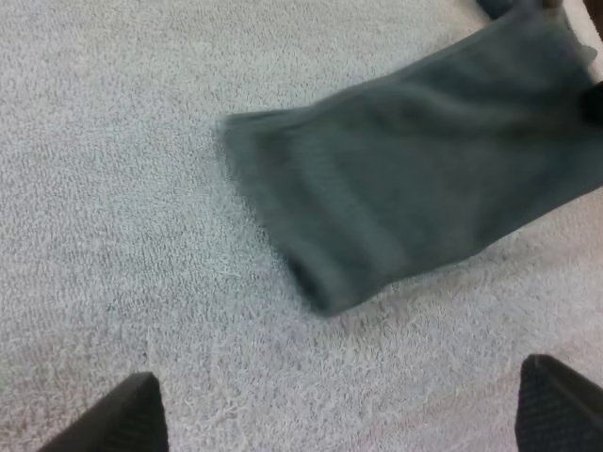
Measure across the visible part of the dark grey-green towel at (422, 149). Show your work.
Physical span ≈ 15.2 cm
Endpoints: (392, 73), (466, 257)
Span in the image = sqrt((466 - 392)^2 + (257 - 73)^2) = 198 px
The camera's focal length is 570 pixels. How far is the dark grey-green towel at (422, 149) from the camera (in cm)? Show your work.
Distance = focal length * physical span / span in the image = 570 * 15.2 / 198 = 43.8 cm
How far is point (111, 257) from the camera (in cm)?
31.0
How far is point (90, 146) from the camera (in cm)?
32.3
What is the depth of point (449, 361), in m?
0.397
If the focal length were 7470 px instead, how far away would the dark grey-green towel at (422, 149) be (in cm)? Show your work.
Distance = focal length * physical span / span in the image = 7470 * 15.2 / 198 = 573.5 cm
